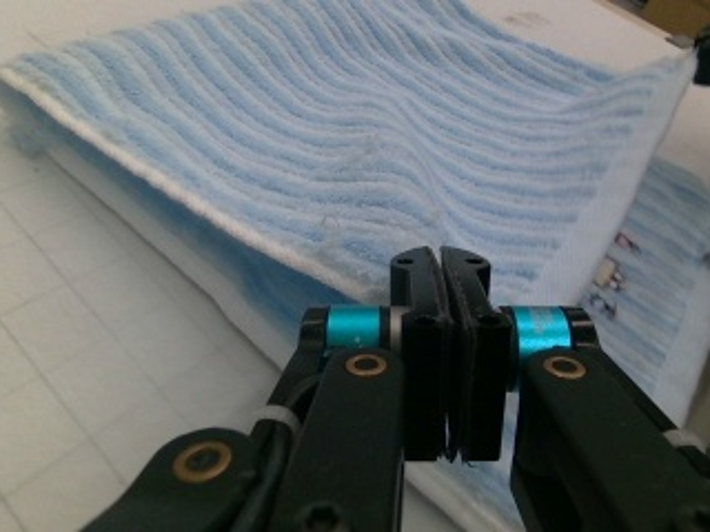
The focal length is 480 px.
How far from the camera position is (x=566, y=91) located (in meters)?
0.282

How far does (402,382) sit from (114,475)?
0.093 metres

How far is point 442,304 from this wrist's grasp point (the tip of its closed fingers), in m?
0.025

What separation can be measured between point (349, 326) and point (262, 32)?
0.670 feet

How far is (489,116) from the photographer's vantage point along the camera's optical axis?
10.07 inches

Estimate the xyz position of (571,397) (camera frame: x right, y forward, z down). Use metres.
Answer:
(0.029, 0.063, 0.018)

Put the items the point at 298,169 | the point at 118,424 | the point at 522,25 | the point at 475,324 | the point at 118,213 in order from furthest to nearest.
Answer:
1. the point at 522,25
2. the point at 298,169
3. the point at 118,213
4. the point at 118,424
5. the point at 475,324

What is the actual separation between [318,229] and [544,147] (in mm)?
135

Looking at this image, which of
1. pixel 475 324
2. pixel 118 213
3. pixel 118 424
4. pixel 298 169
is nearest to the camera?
pixel 475 324

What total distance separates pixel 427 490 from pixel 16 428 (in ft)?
0.335

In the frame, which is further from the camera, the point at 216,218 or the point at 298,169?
the point at 298,169

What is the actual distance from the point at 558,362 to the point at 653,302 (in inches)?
6.35

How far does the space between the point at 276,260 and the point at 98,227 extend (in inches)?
2.93

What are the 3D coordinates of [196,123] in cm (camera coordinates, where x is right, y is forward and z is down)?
(-6.5, 20.2, -5.9)

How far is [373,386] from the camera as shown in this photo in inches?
2.59

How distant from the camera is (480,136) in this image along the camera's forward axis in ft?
0.791

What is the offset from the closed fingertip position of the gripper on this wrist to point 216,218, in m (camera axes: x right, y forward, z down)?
(-0.059, 0.035, -0.021)

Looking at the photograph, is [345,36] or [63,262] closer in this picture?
[63,262]

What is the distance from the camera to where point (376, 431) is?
2.28 inches

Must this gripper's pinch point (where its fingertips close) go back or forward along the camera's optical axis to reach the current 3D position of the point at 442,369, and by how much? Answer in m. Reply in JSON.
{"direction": "back", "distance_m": 0.031}

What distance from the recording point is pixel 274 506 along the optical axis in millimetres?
54

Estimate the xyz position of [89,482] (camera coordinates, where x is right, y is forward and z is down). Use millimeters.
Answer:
(-64, 120, 52)

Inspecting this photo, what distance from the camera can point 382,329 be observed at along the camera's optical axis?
0.083 meters

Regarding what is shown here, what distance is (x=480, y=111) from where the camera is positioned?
0.258 metres

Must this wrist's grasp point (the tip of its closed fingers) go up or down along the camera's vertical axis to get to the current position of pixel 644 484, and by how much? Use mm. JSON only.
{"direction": "down", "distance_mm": 17}

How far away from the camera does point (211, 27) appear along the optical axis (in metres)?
0.225

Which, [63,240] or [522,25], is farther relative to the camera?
[522,25]
